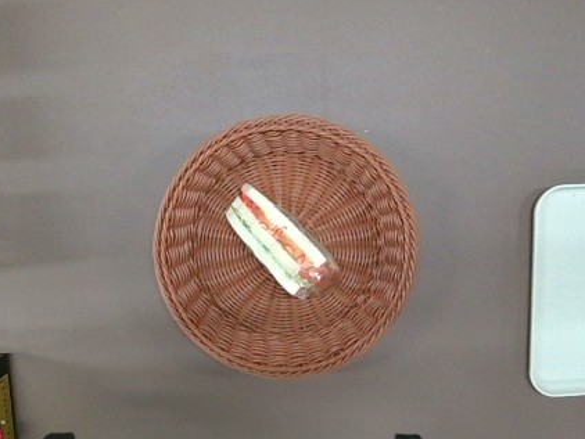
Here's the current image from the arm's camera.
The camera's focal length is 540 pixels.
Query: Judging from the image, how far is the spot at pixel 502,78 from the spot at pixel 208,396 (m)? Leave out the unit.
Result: 0.500
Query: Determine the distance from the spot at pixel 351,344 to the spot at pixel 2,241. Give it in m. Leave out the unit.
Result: 0.415
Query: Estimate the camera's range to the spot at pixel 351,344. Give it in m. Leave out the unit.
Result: 0.584
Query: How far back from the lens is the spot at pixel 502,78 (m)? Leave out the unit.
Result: 0.621
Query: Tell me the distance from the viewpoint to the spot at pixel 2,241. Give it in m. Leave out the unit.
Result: 0.609
